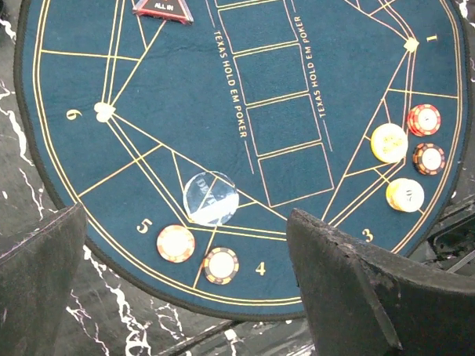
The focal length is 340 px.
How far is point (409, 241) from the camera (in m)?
0.439
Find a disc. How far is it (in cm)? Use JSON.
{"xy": [221, 261], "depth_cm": 38.5}
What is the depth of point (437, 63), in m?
0.453
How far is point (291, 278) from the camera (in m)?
0.409
